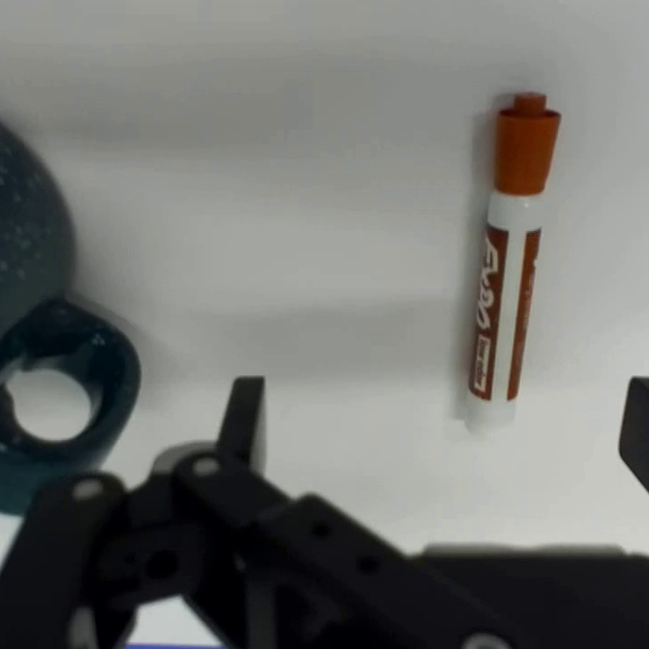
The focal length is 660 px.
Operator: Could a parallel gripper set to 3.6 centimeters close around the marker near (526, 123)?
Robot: Yes.
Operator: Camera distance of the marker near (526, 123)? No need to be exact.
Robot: The camera is 0.19 meters from the marker near (526, 123).
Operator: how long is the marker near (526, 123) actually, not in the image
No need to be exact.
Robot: I make the marker near (526, 123) about 0.12 meters.
